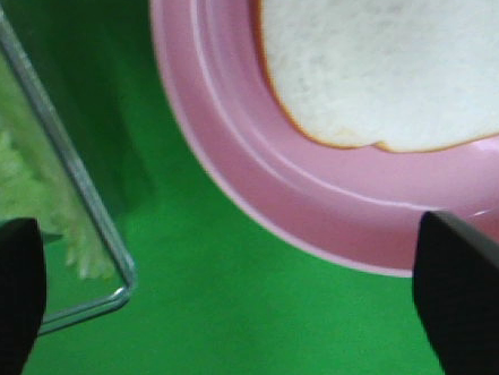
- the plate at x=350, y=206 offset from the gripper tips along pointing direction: 4 inches.
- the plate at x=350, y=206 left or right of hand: Right.
